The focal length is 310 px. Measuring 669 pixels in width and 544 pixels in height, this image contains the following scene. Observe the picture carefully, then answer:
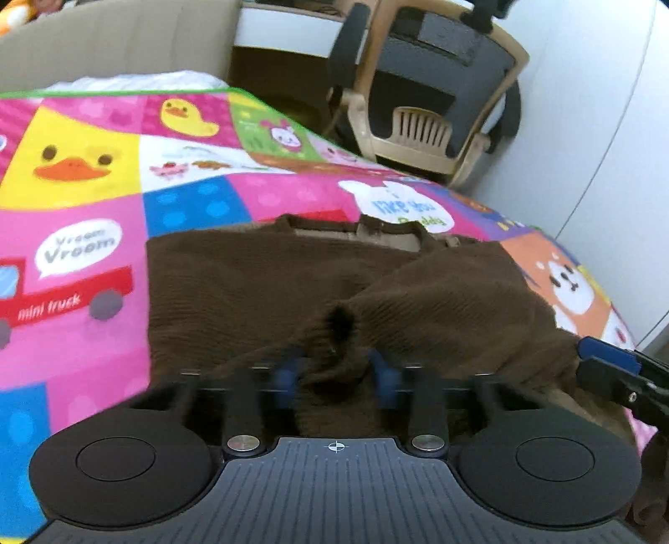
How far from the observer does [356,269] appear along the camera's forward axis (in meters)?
0.207

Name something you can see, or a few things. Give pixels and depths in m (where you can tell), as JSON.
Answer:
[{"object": "padded headboard", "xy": [117, 46]}, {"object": "beige office chair", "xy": [422, 117], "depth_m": 0.796}, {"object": "play mat", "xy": [84, 176], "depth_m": 0.246}]

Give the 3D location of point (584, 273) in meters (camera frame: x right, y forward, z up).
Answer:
(0.410, 0.415, 0.010)

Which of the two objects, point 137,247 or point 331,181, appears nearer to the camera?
point 137,247

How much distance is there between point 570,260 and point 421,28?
25.22 inches

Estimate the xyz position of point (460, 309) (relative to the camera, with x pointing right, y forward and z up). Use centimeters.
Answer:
(6.2, 15.5, -1.6)

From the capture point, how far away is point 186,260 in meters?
0.180

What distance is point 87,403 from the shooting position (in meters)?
0.118

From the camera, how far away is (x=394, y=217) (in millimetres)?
325

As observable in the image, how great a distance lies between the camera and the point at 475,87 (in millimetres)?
729

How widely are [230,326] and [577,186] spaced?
84.3 centimetres

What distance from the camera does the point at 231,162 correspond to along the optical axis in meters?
0.392

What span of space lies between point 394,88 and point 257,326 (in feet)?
2.679

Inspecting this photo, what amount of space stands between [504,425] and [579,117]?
2.952 feet

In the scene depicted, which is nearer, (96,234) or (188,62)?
(96,234)

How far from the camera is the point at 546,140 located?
69.3cm

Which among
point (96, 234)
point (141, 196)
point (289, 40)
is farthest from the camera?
point (289, 40)

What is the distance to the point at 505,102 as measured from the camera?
2.493 feet
